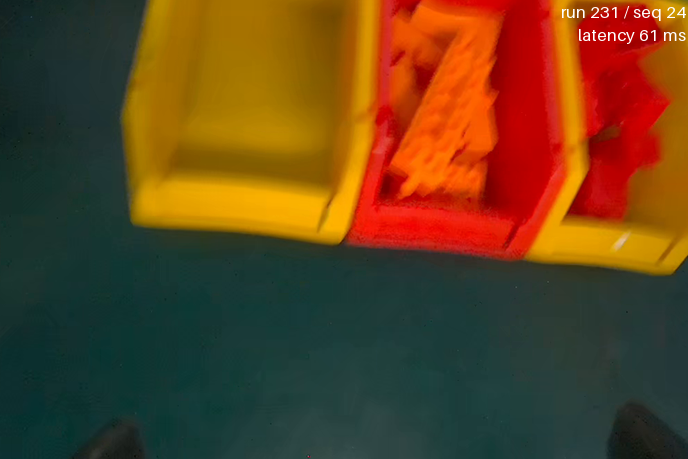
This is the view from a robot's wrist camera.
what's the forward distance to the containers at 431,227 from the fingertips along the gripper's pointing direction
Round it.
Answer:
About 0.18 metres.
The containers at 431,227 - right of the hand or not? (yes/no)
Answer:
Yes.
